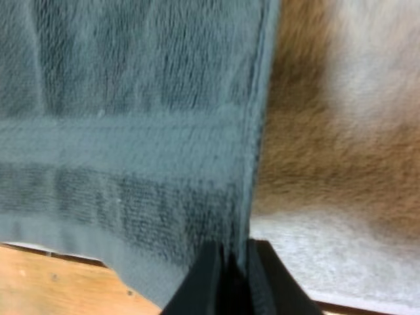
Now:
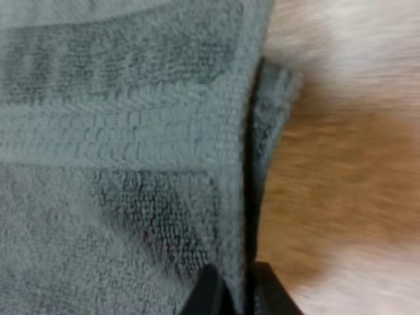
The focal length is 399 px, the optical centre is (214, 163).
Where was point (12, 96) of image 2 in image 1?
out of view
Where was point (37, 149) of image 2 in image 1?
out of view
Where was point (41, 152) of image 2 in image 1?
out of view
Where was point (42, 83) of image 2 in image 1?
out of view
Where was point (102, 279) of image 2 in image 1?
out of view
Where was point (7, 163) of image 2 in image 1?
out of view
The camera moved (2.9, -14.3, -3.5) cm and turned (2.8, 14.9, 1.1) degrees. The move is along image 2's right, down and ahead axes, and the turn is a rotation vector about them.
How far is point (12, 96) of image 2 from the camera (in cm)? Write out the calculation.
In image 1: out of view, so can't triangulate
Depth by eye ≈ 19.1 cm
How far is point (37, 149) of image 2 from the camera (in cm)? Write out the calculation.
In image 1: out of view, so can't triangulate
Depth by eye ≈ 18.6 cm
